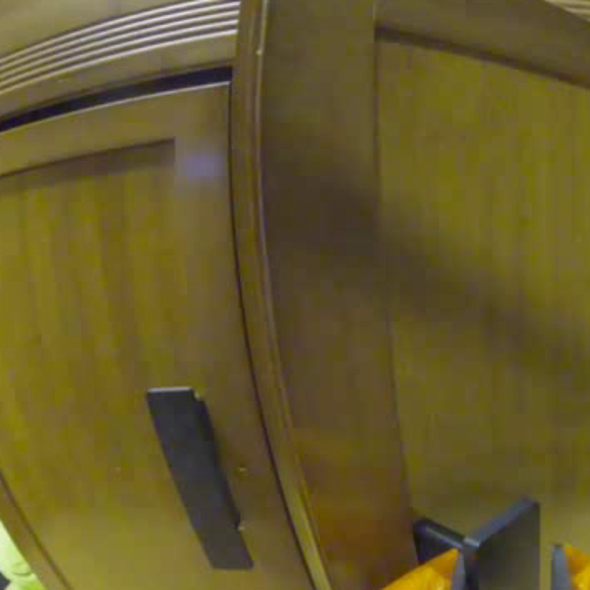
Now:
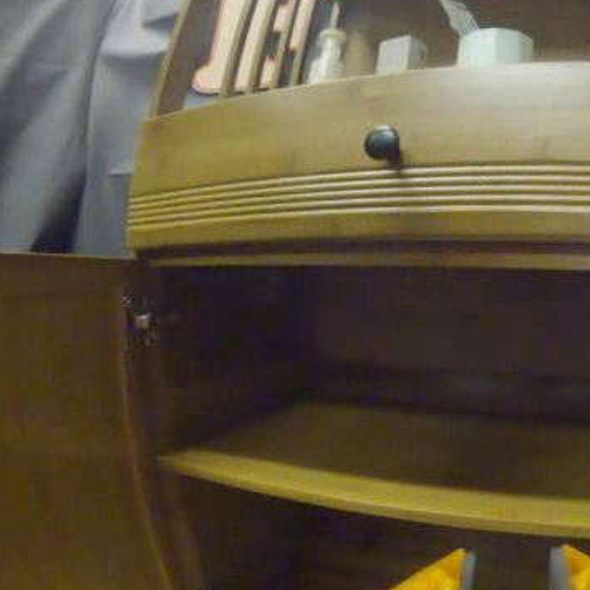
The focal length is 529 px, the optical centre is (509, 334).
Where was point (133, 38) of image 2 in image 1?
out of view
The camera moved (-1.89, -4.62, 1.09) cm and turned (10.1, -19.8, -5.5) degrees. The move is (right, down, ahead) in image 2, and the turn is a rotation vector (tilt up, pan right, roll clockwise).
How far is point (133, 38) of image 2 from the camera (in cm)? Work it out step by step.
In image 1: out of view, so can't triangulate
Estimated depth: about 57.2 cm
